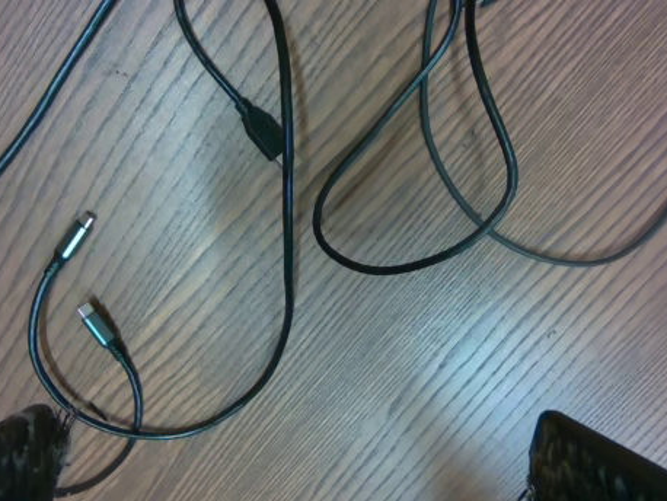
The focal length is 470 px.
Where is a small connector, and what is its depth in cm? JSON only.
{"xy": [77, 232], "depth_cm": 27.3}
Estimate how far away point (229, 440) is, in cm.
32.2
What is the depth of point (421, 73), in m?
0.262
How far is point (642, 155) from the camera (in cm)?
28.6
